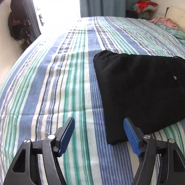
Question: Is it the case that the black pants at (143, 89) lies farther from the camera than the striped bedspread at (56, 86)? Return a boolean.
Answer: false

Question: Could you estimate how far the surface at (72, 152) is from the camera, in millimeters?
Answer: 136 millimeters

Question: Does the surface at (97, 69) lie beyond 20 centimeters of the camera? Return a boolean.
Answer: true

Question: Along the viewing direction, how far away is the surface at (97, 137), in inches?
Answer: 6 inches

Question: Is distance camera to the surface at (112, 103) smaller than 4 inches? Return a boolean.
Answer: false

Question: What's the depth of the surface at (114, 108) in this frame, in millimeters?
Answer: 167 millimeters

